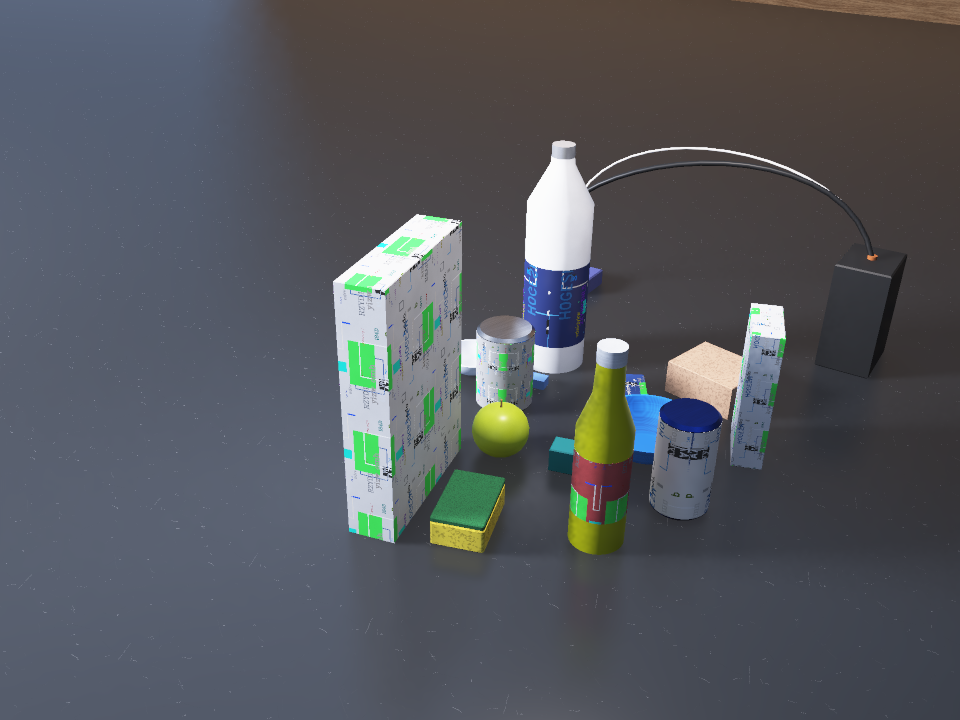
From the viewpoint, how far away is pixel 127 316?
58.12 inches

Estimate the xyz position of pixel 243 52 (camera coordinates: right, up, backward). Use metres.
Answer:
(-0.783, 1.018, -3.195)

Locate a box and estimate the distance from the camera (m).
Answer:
(400, 372), 0.946 m

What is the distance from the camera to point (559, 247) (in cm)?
125.0

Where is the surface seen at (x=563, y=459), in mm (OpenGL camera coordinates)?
(97, -116, -1122)

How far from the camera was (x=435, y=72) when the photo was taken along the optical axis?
2975 mm

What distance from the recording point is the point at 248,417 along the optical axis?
1230 mm

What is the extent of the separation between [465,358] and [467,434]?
7.39 inches

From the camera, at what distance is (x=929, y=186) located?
6.813 feet

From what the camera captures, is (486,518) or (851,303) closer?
(486,518)

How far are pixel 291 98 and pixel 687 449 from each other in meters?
1.990

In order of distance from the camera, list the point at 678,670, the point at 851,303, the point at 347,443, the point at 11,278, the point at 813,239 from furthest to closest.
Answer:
the point at 813,239 > the point at 11,278 > the point at 851,303 > the point at 347,443 > the point at 678,670

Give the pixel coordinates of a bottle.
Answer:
[603, 457]

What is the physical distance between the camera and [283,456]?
3.789 ft

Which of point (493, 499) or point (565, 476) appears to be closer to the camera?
point (493, 499)

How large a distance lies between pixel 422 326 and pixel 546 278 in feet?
1.105

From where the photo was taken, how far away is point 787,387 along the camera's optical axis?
1315 mm

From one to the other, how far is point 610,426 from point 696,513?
189 millimetres

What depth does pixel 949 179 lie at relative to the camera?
6.958ft
